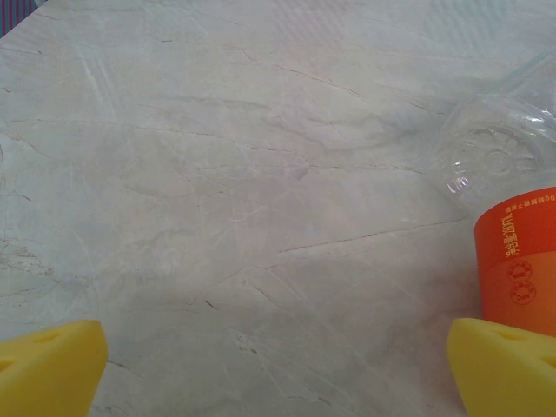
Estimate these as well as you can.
the orange-labelled bottle seen at [516, 261] or the surface at [317, 271] farther away: the surface at [317, 271]
the surface at [194, 281] z-depth: 154 mm
distance from camera to the surface at [23, 397]: 64 mm
more distant: the surface at [531, 148] or the surface at [69, 126]: the surface at [69, 126]
the surface at [170, 336] distance to camera: 140 mm
the surface at [349, 146] camera range: 208 mm
